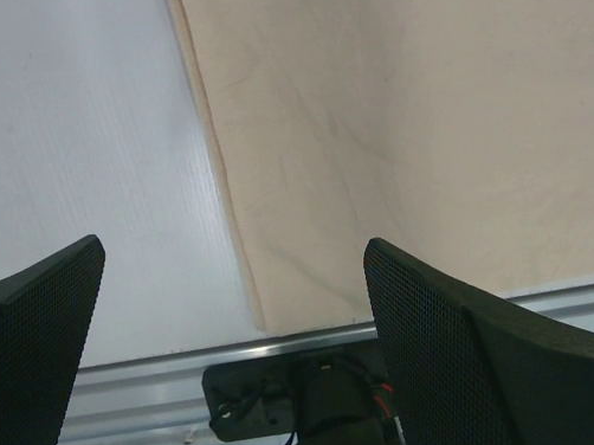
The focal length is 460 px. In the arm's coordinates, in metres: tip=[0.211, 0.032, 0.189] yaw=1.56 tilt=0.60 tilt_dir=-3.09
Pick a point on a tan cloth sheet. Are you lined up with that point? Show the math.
Tan cloth sheet: pixel (398, 55)
Spot straight below the gripper: (244, 149)
Offset right in the image ≈ 0.098 m
Offset up in the image ≈ 0.064 m
Image right, in the arm's axes = (cos(yaw), sin(yaw)) = (cos(1.56), sin(1.56)) = (0.011, 1.000)
Image up, in the arm's axes = (-sin(yaw), cos(yaw)) = (-1.000, 0.011)
Move = offset right · image right + offset up · image up = 0.098 · (0.011, 1.000) + 0.064 · (-1.000, 0.011) = (-0.063, 0.099) m
Target = tip + move = (0.211, 0.032) + (-0.063, 0.099) = (0.148, 0.131) m
Length of the move = √((-0.063)² + 0.099²) = 0.117 m
Lined up (within 0.02 m)? 0.117 ≥ 0.02, so no
